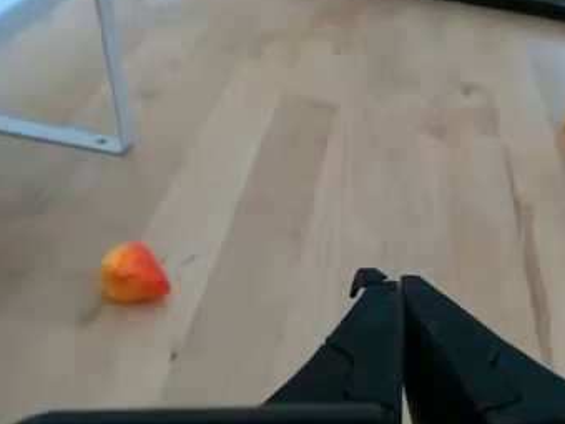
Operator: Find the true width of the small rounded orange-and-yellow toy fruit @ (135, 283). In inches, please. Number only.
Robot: 1.2
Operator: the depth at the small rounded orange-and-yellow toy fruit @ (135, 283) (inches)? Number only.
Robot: 10.6
